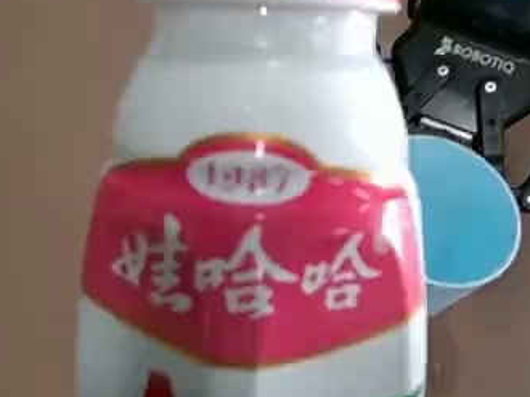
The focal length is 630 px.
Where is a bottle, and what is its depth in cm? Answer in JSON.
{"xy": [251, 312], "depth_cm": 7.4}
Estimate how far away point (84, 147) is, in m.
0.34
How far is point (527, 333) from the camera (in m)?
0.35
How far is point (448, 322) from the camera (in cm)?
33.9
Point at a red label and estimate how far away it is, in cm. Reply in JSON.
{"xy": [248, 253], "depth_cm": 7.3}
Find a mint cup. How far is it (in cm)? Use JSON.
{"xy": [469, 204], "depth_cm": 28.7}
